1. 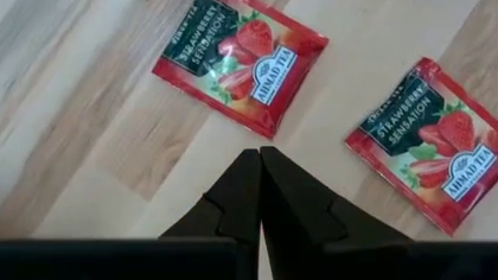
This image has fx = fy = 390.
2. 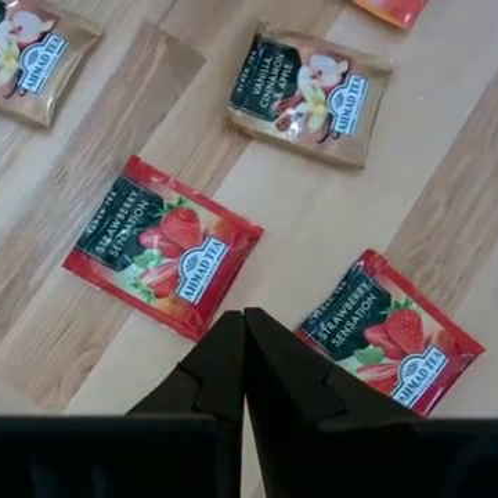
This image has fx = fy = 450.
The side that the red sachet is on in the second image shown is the left.
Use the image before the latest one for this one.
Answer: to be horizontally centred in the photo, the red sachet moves left.
